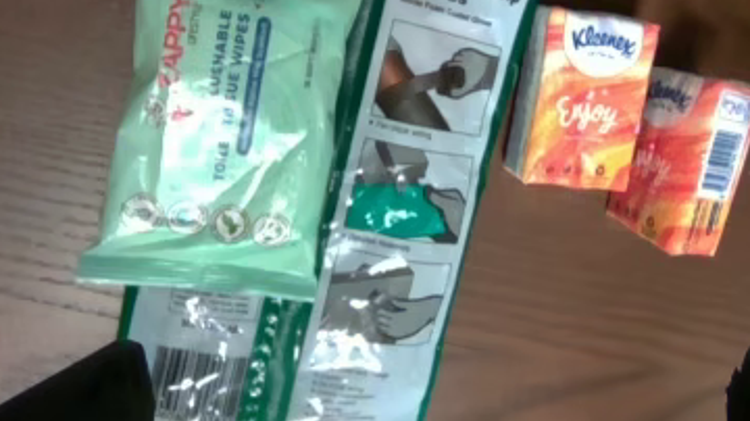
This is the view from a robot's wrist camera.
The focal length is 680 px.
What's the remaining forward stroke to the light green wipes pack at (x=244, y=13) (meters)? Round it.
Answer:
0.15
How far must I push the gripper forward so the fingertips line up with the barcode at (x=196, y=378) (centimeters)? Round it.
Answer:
13
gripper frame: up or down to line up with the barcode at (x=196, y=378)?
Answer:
down
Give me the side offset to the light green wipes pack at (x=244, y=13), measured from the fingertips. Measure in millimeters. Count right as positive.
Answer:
-64
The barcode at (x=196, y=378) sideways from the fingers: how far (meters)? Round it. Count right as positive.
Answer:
-0.10
